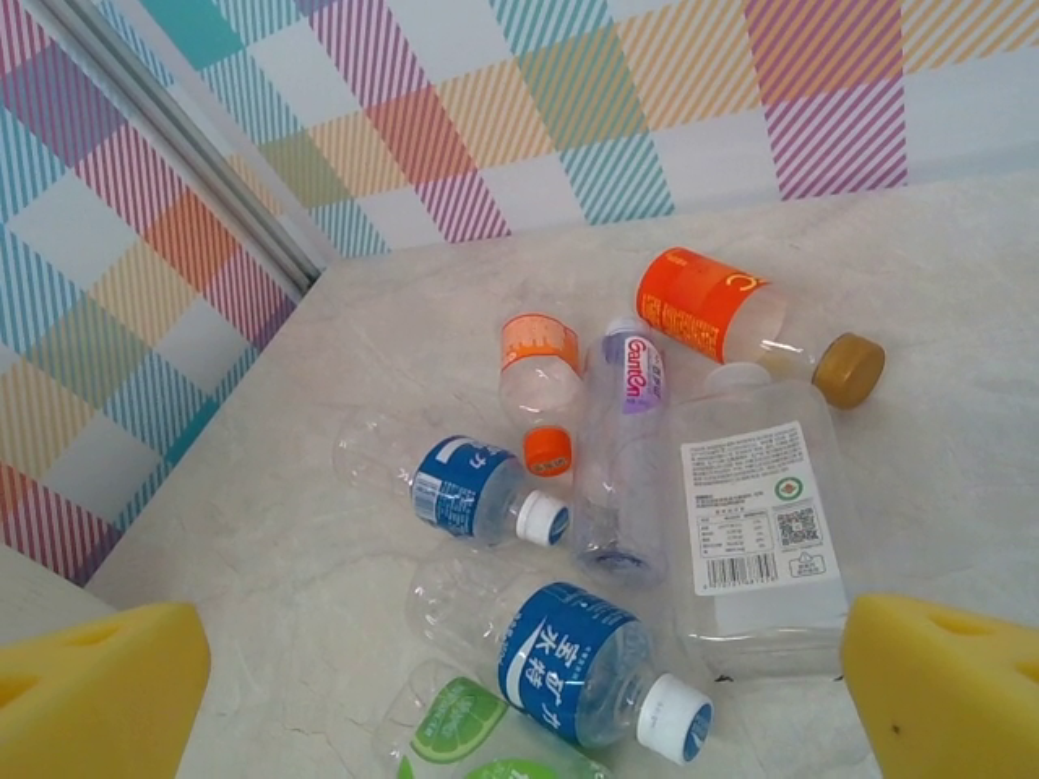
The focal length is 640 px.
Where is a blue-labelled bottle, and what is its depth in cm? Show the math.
Position in the image: (463, 486)
Opposite edges: (430, 524), (471, 439)
Apparent size = sqrt((471 - 430)**2 + (524 - 439)**2) = 94 px
Real size ~ 5.8 cm
Depth = focal length * real size / apparent size = 640 * 5.8 / 94 = 39.5 cm
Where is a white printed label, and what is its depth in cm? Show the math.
Position in the image: (758, 534)
Opposite edges: (690, 525), (819, 499)
Apparent size = sqrt((819 - 690)**2 + (525 - 499)**2) = 132 px
Real size ~ 5.8 cm
Depth = focal length * real size / apparent size = 640 * 5.8 / 132 = 28.1 cm
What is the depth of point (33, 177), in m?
0.614
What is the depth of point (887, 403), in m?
0.356
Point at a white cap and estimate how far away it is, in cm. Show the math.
Position in the image: (676, 714)
Opposite edges: (643, 704), (705, 735)
Apparent size = sqrt((705 - 643)**2 + (735 - 704)**2) = 69 px
Real size ~ 2.9 cm
Depth = focal length * real size / apparent size = 640 * 2.9 / 69 = 26.9 cm
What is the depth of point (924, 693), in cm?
7.5
